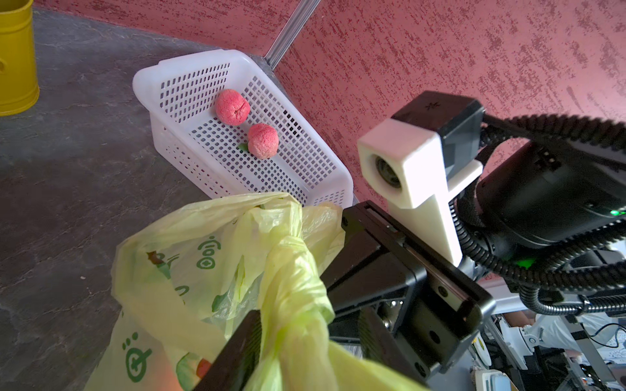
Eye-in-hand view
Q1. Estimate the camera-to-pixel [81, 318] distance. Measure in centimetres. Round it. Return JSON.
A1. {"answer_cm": 21}

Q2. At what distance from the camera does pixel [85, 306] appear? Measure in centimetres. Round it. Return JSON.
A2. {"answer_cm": 21}

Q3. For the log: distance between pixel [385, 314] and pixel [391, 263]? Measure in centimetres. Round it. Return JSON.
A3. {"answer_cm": 3}

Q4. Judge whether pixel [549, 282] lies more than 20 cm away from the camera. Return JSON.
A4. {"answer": false}

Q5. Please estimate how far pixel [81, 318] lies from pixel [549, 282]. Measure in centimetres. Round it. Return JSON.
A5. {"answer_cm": 37}

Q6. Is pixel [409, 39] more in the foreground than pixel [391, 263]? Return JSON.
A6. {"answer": false}

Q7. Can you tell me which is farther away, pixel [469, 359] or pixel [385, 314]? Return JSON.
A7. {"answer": "pixel [469, 359]"}

